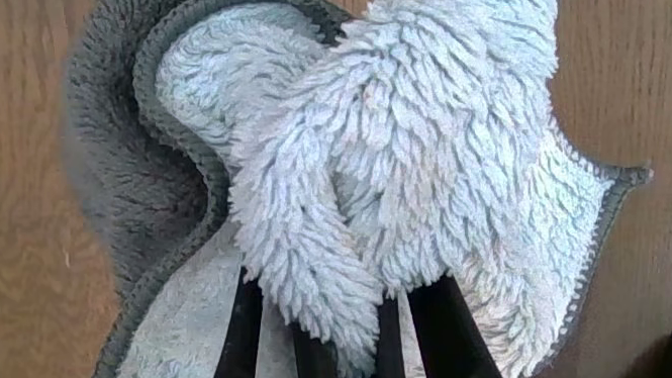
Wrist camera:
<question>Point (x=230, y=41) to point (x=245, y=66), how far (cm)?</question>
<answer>A string stretched from point (x=230, y=41) to point (x=245, y=66) would measure 0.6 cm.</answer>
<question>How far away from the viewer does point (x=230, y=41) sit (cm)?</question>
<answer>Point (x=230, y=41) has a depth from the camera of 12.6 cm.</answer>
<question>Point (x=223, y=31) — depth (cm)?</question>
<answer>The estimated depth of point (x=223, y=31) from the camera is 12.7 cm.</answer>
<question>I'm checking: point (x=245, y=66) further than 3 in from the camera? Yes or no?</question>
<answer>yes</answer>
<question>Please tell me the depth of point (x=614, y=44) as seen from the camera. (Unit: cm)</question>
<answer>Point (x=614, y=44) sits 46.9 cm from the camera.</answer>
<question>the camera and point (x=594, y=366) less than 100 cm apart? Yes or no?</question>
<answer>yes</answer>
